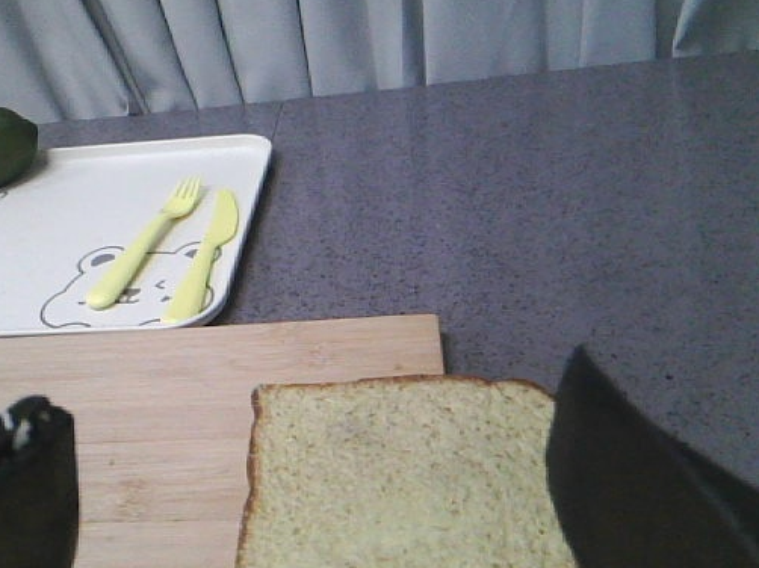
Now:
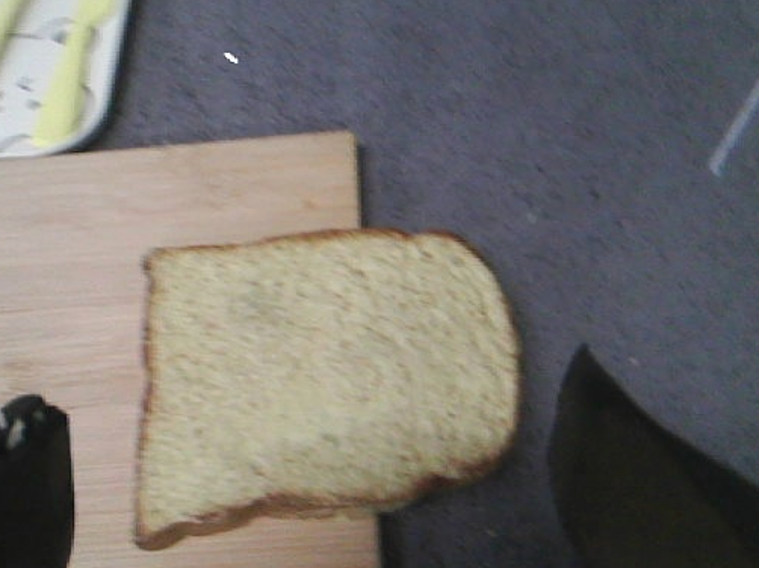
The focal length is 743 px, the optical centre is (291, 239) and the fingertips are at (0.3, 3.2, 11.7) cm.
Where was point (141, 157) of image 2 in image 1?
[252, 330]
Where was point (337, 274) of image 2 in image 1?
[426, 409]
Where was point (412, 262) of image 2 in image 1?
[495, 403]
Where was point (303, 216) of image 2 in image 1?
[392, 371]
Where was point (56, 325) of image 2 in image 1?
[170, 453]
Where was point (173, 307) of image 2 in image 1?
[276, 429]
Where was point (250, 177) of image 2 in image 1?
[345, 346]
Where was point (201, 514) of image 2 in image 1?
out of view
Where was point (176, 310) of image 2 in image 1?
[279, 432]
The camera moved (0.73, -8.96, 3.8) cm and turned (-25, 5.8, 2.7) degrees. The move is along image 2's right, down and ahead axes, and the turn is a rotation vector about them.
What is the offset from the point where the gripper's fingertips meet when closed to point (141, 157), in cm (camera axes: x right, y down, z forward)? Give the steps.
Same point in image 1: (252, 330)
Lens distortion: small
With the camera's turn undone = (252, 330) rotated by (25, -5.8, -2.7) degrees = (168, 0)
Disparity in y = 0 - 157 = -157 px
Pixels from centre = 0 - 239 = -239 px
Depth = (focal length × move down - pixels from centre × move ahead) / disparity = (743 × (-8.96) - (-239) × 3.8) / (-157) = (-6657.28 - (-908.2)) / (-157) = -5749.08 / (-157) = 36.6 cm
Right of the camera = (x - centre x) × depth / focal length = (141 - 291) × 36.6 / 743 = -7.4 cm
Down from the camera = (y - centre y) × depth / focal length = (157 - 239) × 36.6 / 743 = -4.0 cm
Offset = (right, down, depth) - fingertips = (-7.4, -4.0, 36.6) - (0.3, 3.2, 11.7) = (-7.7, -7.2, 24.9) cm
Is that point where the fingertips would close? no
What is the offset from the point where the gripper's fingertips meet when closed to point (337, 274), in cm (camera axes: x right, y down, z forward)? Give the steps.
Same point in image 1: (426, 409)
Lens distortion: small
With the camera's turn undone = (426, 409) rotated by (25, -5.8, -2.7) degrees = (348, 75)
Disparity in y = 75 - 274 = -199 px
Pixels from centre = 75 - 239 = -164 px
Depth = (focal length × move down - pixels from centre × move ahead) / disparity = (743 × (-8.96) - (-164) × 3.8) / (-199) = (-6657.28 - (-623.2)) / (-199) = -6034.08 / (-199) = 30.3 cm
Right of the camera = (x - centre x) × depth / focal length = (337 - 291) × 30.3 / 743 = 1.9 cm
Down from the camera = (y - centre y) × depth / focal length = (274 - 239) × 30.3 / 743 = 1.4 cm
Offset = (right, down, depth) - fingertips = (1.9, 1.4, 30.3) - (0.3, 3.2, 11.7) = (1.6, -1.8, 18.6) cm
Is that point where the fingertips would close? no
